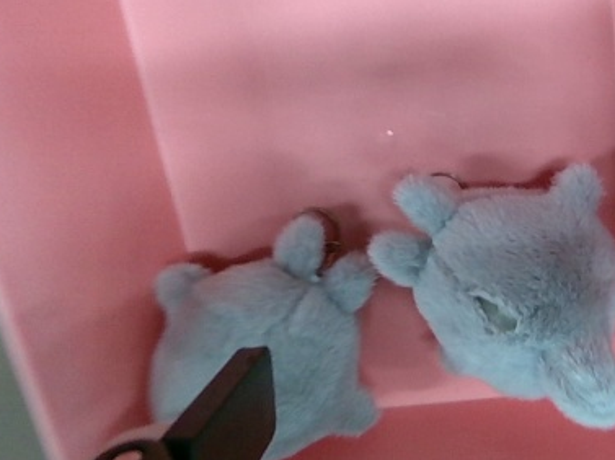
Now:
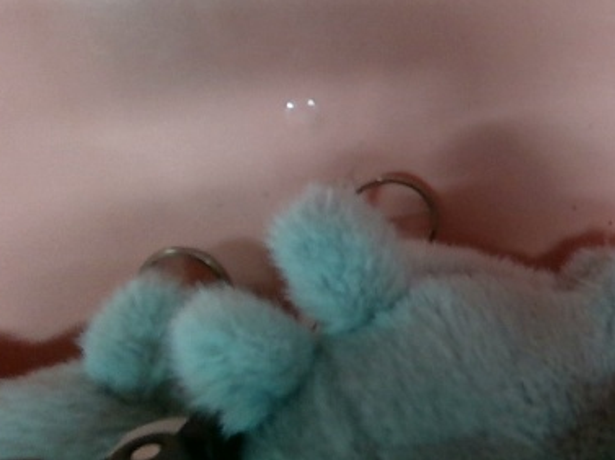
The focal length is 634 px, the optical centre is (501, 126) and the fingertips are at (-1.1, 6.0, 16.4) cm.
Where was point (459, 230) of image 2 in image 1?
[477, 182]
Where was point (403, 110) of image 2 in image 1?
[441, 135]
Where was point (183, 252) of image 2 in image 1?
[317, 209]
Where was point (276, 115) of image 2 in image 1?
[372, 137]
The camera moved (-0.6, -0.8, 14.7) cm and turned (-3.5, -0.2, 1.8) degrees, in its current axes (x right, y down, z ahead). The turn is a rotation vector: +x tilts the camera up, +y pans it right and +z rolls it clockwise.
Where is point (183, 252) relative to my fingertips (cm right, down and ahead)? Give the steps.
Match in image 1: (317, 209)
Lens distortion: small
Without the rotation = (317, 209) rotated by (3.5, 0.2, -1.8) degrees = (323, 175)
Parallax in x = 323 - 183 = 140 px
Pixels from centre = 323 - 501 = -178 px
Depth = (focal length * move right - pixels from centre * move ahead) / parallax = (634 * (-0.6) - (-178) * 14.7) / 140 = (-380.4 - (-2616.6)) / 140 = 2236.2 / 140 = 16.0 cm
Right of the camera = (x - centre x) * depth / focal length = (183 - 501) * 16.0 / 634 = -8.0 cm
Down from the camera = (y - centre y) * depth / focal length = (252 - 126) * 16.0 / 634 = 3.2 cm
From the fingertips = (right, down, depth) - fingertips = (-8.0, 3.2, 16.0) - (-1.1, 6.0, 16.4) = (-6.9, -2.8, -0.4) cm
Would the fingertips close on that exact spot? no
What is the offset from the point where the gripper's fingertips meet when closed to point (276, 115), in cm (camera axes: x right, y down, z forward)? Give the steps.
Match in image 1: (372, 137)
Lens distortion: small
Without the rotation = (372, 137) rotated by (3.5, 0.2, -1.8) degrees = (374, 102)
Parallax in x = 374 - 276 = 98 px
Pixels from centre = 374 - 501 = -127 px
Depth = (focal length * move right - pixels from centre * move ahead) / parallax = (634 * (-0.6) - (-127) * 14.7) / 98 = (-380.4 - (-1866.9)) / 98 = 1486.5 / 98 = 15.2 cm
Right of the camera = (x - centre x) * depth / focal length = (276 - 501) * 15.2 / 634 = -5.4 cm
Down from the camera = (y - centre y) * depth / focal length = (115 - 126) * 15.2 / 634 = -0.3 cm
From the fingertips = (right, down, depth) - fingertips = (-5.4, -0.3, 15.2) - (-1.1, 6.0, 16.4) = (-4.3, -6.3, -1.2) cm
Would the fingertips close on that exact spot? no
